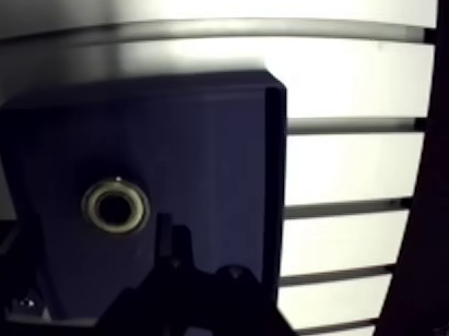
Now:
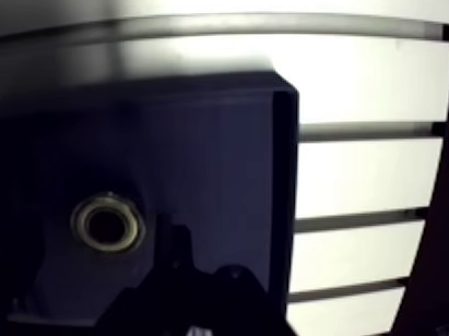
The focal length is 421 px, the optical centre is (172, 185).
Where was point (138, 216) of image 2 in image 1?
[143, 199]
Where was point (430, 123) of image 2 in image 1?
[413, 119]
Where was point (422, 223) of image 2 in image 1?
[406, 212]
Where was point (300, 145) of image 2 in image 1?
[289, 138]
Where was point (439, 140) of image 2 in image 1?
[421, 134]
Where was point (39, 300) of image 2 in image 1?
[48, 281]
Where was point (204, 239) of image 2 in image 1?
[202, 223]
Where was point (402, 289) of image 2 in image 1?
[389, 276]
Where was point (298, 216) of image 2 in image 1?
[287, 204]
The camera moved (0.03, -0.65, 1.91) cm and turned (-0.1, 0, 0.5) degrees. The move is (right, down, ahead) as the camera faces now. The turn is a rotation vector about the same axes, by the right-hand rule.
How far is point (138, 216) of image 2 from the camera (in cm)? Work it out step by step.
In image 1: (143, 199)
Lens distortion: small
Without the rotation = (143, 199) rotated by (0.1, 0, -0.5) degrees = (143, 199)
Disparity in y = 199 - 216 = -17 px
Pixels from centre = 199 - 185 = 14 px
Depth = (focal length × move down - pixels from centre × move ahead) / disparity = (421 × (-0.65) - 14 × 1.91) / (-17) = (-273.65 - 26.74) / (-17) = -300.39 / (-17) = 17.7 cm
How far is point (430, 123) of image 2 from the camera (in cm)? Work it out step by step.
In image 1: (413, 119)
Lens distortion: too large to triangulate
Depth by eye ≈ 18.5 cm
